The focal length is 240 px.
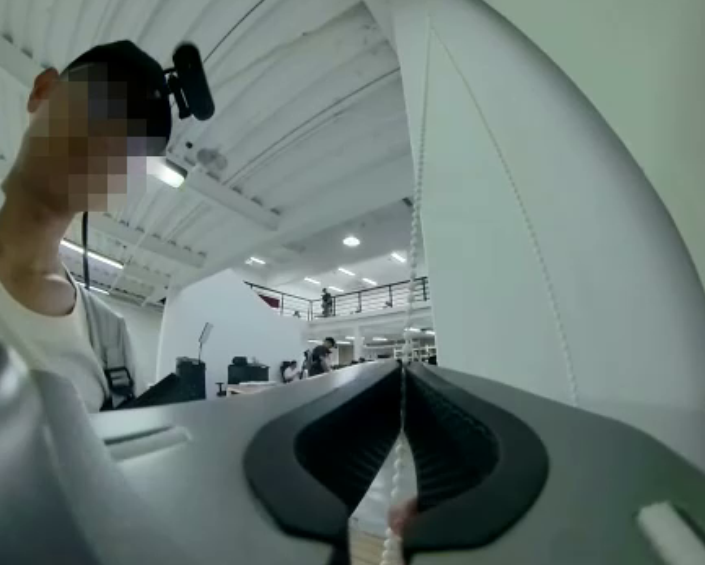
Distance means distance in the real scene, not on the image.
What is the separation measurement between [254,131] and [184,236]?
7.113 feet

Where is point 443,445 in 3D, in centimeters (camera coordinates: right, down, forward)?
(3.0, 6.1, 7.9)

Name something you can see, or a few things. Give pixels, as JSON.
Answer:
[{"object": "beads", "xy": [396, 476]}]

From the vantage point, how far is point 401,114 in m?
1.349

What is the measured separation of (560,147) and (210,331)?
5.345 metres

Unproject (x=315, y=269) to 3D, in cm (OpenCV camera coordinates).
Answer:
(-72.6, -24.6, 483.6)

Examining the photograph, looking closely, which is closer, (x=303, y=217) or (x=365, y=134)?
(x=365, y=134)

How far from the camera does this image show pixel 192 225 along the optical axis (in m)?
2.764

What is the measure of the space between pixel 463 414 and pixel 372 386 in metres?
0.034

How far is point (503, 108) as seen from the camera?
0.710 ft

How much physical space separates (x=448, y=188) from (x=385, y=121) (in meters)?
1.513

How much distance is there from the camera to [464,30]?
11.25 inches

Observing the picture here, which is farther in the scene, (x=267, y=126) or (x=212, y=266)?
(x=212, y=266)

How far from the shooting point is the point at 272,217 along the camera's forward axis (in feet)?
8.153

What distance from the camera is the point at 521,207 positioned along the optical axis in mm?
191

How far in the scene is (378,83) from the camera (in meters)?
1.161

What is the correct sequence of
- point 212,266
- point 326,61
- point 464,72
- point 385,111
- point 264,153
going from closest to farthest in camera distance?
point 464,72, point 326,61, point 385,111, point 264,153, point 212,266

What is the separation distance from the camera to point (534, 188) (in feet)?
0.605
